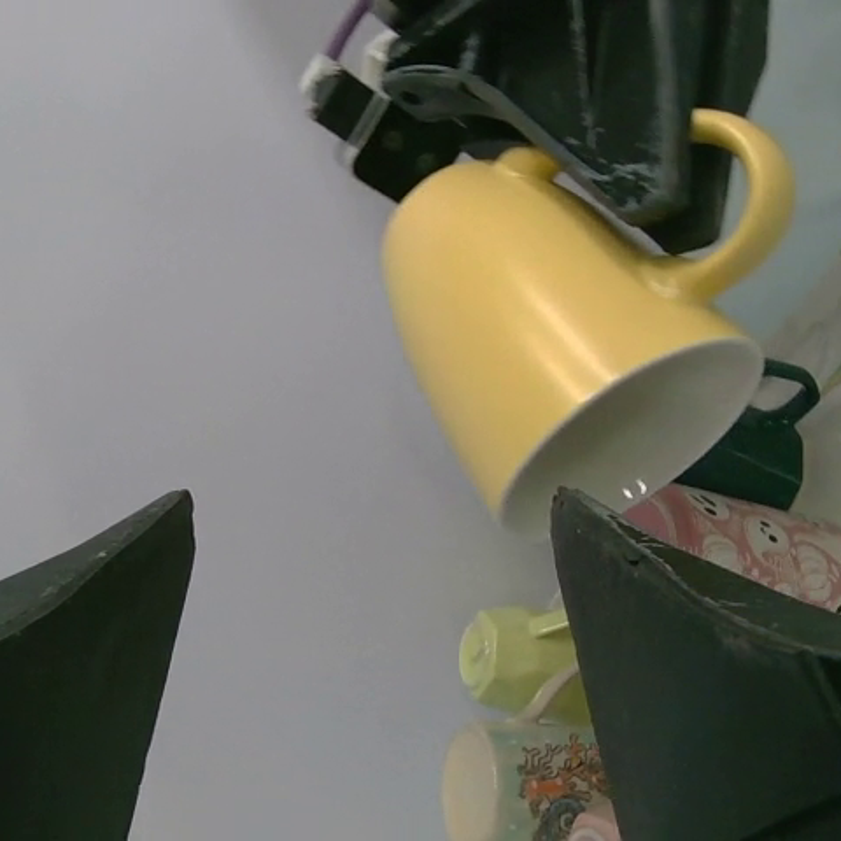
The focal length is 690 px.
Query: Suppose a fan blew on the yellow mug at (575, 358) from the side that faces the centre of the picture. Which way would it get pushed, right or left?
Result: right
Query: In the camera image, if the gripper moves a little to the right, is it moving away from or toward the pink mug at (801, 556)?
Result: toward
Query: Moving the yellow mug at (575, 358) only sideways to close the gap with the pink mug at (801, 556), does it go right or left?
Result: right
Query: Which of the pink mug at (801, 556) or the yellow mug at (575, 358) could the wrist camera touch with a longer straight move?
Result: the pink mug
